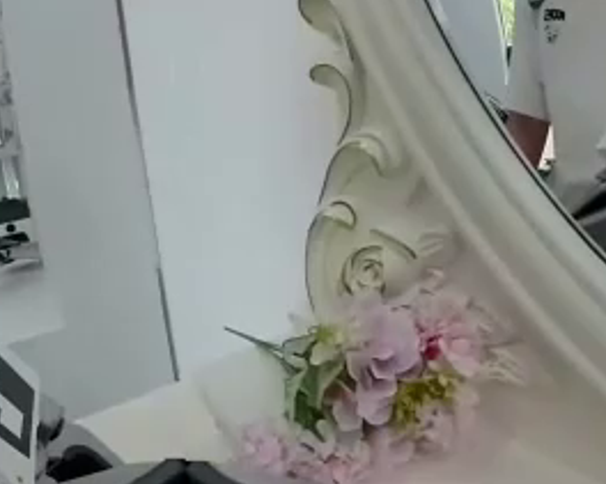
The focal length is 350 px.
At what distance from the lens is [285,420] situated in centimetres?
18.2

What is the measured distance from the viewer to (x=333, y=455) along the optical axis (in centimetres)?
17.1

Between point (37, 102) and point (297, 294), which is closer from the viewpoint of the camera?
point (297, 294)

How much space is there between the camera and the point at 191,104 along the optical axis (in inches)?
19.96

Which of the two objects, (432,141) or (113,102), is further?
(113,102)

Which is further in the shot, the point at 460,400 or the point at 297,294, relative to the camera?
the point at 297,294

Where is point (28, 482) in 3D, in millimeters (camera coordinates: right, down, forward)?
(-120, 112, 101)

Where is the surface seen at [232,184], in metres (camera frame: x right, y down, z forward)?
(-0.092, -0.079, 0.468)

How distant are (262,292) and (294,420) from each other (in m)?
0.289

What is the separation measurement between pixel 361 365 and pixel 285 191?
240 millimetres

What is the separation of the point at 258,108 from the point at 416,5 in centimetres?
21.0

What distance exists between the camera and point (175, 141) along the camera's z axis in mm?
580

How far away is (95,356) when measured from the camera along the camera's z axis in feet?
2.204

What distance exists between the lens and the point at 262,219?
432mm

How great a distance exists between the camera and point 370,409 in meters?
0.183

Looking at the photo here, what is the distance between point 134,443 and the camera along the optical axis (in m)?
0.311

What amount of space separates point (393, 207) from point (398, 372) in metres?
0.125

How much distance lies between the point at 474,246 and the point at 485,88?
107mm

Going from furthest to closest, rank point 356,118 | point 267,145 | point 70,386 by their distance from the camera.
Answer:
point 70,386, point 267,145, point 356,118

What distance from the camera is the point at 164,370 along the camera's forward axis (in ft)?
2.644

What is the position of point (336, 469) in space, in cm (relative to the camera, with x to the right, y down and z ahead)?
(2.5, 12.0, 16.9)

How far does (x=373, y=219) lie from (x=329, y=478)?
189 millimetres

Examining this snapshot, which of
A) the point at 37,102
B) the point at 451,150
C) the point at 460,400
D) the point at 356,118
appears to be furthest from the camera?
the point at 37,102
